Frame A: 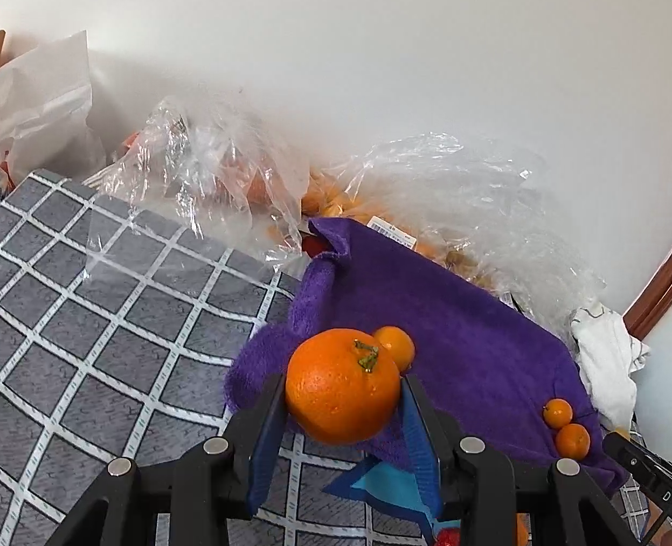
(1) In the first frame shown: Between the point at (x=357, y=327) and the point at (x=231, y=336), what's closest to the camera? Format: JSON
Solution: {"estimate": "point at (x=231, y=336)"}
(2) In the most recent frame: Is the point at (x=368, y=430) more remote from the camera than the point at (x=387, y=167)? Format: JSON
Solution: {"estimate": false}
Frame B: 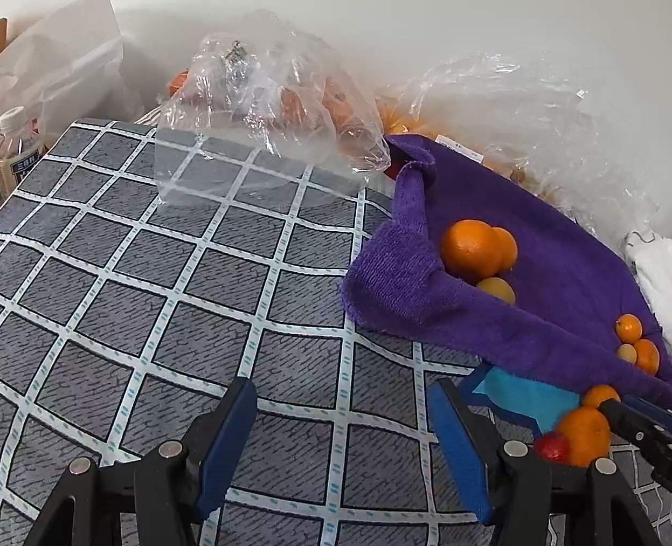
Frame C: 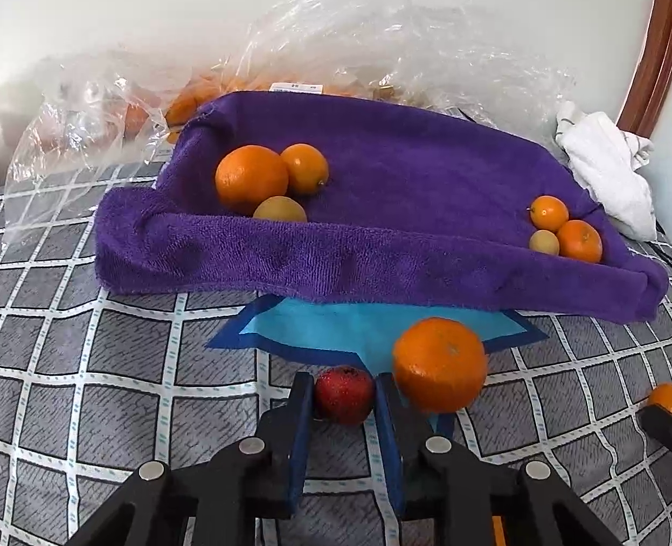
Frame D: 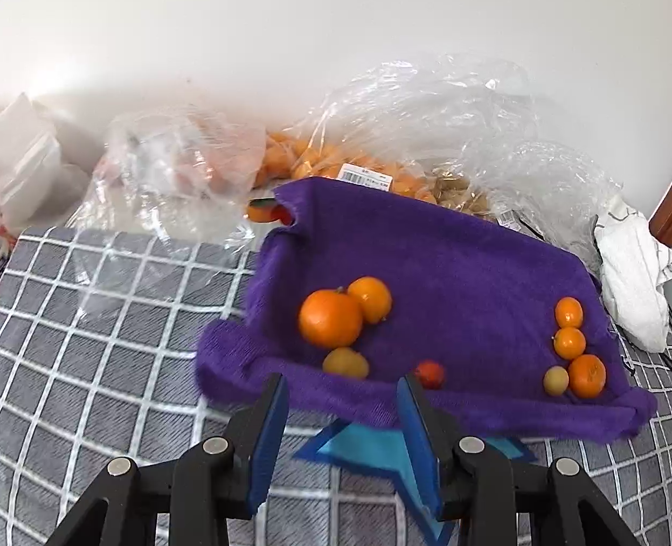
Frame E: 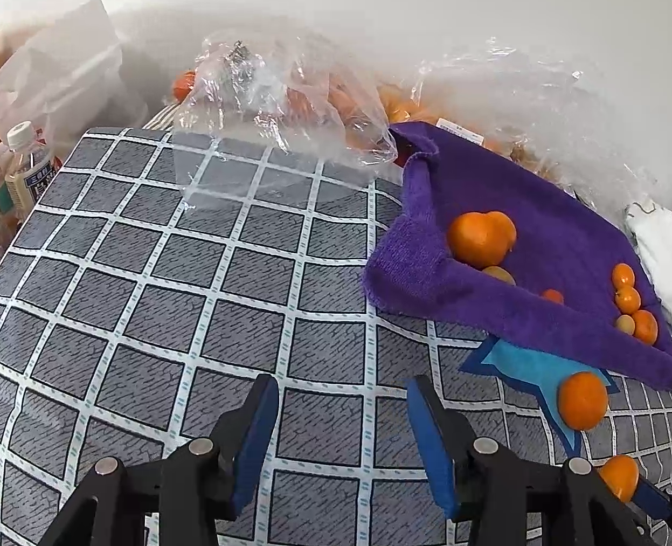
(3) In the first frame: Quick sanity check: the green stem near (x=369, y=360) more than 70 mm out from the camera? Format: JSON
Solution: {"estimate": true}
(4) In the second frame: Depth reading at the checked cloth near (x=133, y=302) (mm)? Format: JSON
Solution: {"estimate_mm": 134}
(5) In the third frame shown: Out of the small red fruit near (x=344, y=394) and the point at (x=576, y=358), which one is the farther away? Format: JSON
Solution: {"estimate": "point at (x=576, y=358)"}
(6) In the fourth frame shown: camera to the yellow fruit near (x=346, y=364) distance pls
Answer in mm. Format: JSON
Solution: {"estimate_mm": 195}
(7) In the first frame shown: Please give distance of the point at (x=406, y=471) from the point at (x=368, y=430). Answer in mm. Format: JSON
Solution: {"estimate_mm": 107}
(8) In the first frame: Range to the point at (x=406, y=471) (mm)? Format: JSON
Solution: {"estimate_mm": 174}
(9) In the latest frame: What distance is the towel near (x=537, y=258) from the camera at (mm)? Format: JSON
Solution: {"estimate_mm": 263}
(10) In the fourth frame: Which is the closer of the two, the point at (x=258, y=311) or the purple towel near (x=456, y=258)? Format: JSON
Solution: {"estimate": "point at (x=258, y=311)"}
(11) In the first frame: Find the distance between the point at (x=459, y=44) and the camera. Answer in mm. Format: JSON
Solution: {"estimate_mm": 336}
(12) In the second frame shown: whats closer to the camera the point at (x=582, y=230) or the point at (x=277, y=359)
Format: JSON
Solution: {"estimate": "point at (x=277, y=359)"}
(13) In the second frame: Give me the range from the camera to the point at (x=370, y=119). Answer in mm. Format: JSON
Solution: {"estimate_mm": 246}
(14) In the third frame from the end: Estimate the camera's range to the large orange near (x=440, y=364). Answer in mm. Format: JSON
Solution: {"estimate_mm": 116}
